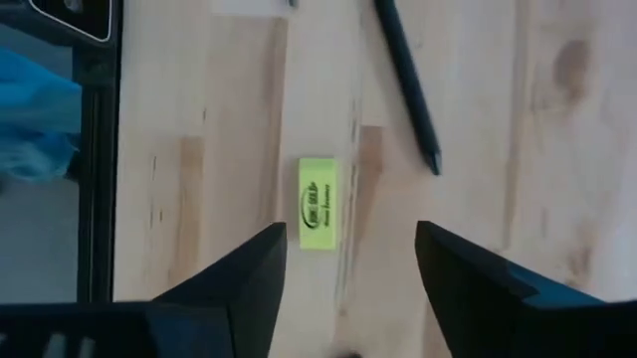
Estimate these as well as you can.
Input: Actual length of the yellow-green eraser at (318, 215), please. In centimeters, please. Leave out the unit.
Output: 5.1
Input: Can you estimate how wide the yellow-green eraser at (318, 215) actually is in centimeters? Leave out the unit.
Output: 2.0
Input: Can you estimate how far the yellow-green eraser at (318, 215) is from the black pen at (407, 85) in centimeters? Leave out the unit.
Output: 8.5
